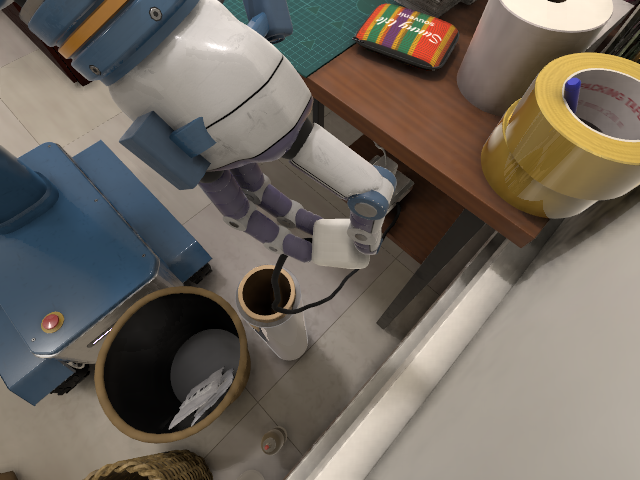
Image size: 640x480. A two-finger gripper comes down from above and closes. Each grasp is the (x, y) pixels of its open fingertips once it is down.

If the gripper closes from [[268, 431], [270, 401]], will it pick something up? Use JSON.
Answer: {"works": false, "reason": "misses"}

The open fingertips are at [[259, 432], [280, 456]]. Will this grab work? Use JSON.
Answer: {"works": true}

